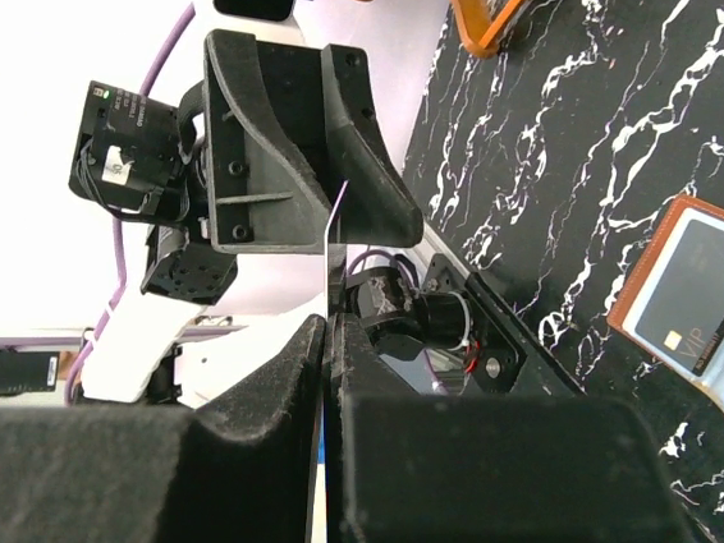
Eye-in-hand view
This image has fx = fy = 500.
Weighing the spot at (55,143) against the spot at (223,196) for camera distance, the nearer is the spot at (223,196).
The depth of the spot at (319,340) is 12.5 centimetres.
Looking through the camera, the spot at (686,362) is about 31.5 centimetres away.
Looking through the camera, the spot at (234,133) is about 22.4 centimetres away.
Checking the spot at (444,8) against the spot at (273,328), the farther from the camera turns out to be the spot at (444,8).
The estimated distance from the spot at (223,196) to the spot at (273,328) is 29.3 centimetres.
